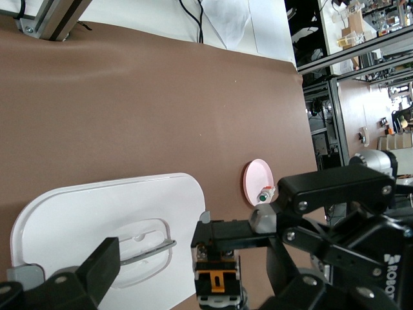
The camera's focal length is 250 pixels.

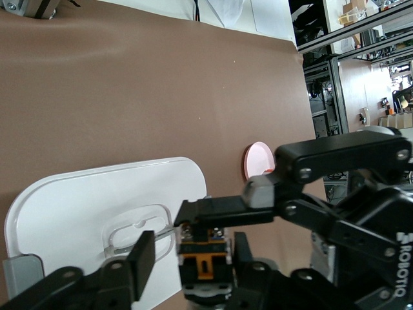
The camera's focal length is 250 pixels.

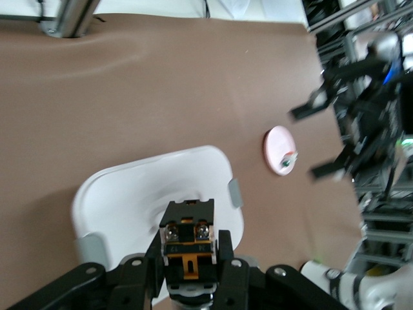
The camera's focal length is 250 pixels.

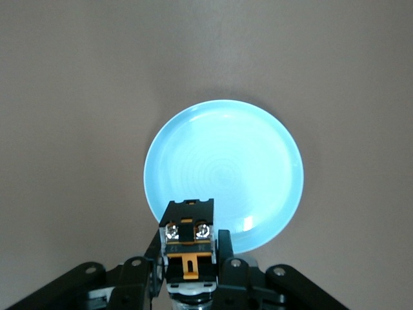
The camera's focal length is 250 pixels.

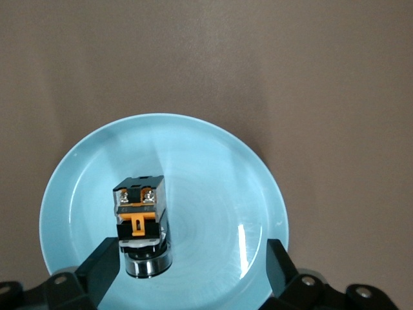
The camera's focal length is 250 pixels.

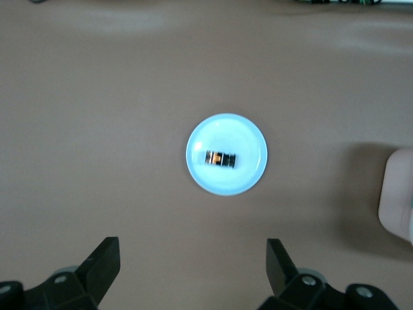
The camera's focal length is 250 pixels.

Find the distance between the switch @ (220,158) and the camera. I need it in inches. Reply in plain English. 22.0 inches from the camera.
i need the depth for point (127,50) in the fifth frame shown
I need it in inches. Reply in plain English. The camera is 7.2 inches from point (127,50) in the fifth frame shown.
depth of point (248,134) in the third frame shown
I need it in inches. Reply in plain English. That's 33.5 inches.
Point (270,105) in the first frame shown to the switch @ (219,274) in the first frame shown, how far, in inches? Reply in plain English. Around 38.9 inches.
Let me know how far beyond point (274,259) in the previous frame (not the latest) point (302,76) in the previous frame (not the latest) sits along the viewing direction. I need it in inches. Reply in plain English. 2.1 inches more distance.
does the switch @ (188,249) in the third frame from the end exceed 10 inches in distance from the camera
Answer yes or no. No.
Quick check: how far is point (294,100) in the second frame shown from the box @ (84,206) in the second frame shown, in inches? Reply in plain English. About 42.5 inches, straight-line.
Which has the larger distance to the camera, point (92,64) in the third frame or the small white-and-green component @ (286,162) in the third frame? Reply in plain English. The small white-and-green component @ (286,162) in the third frame is further.
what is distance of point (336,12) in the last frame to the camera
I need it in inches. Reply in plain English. 23.2 inches.
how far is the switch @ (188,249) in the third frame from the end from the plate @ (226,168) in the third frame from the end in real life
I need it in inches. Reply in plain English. Close to 7.0 inches.
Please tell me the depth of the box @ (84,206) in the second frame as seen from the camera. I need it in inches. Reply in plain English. Looks like 13.4 inches.
